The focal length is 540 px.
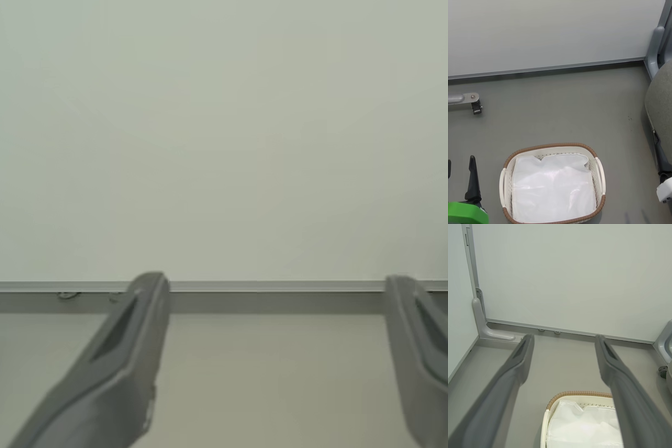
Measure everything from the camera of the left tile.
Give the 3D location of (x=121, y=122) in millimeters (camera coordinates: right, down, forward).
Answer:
(-132, -131, 712)

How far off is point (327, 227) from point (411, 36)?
0.879ft

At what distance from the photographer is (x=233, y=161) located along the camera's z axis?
2.364 feet

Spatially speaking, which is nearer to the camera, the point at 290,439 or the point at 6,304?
the point at 290,439

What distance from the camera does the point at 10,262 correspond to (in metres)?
0.85

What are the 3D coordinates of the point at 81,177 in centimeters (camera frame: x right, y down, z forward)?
(-19.5, -6.4, 75.9)

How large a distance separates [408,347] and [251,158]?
2.075 feet

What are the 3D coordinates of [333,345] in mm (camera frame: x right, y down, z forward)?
(161, 179, 778)

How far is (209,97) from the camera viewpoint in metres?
0.68

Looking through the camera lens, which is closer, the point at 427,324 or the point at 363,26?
the point at 427,324

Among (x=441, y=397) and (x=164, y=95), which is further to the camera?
(x=164, y=95)

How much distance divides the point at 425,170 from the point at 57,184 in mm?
500

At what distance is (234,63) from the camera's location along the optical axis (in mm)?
656

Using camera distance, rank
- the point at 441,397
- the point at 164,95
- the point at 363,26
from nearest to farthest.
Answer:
the point at 441,397 < the point at 363,26 < the point at 164,95

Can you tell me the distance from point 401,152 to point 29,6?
19.15 inches

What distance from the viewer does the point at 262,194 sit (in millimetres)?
738

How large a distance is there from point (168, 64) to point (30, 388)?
19.13 inches

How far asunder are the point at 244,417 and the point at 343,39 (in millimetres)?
480

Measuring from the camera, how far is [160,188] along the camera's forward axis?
2.469 ft

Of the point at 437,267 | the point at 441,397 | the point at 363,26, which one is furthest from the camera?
the point at 437,267

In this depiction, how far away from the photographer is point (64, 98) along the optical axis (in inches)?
27.82

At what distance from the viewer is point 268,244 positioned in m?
0.78

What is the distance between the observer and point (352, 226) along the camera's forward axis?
74.5 centimetres
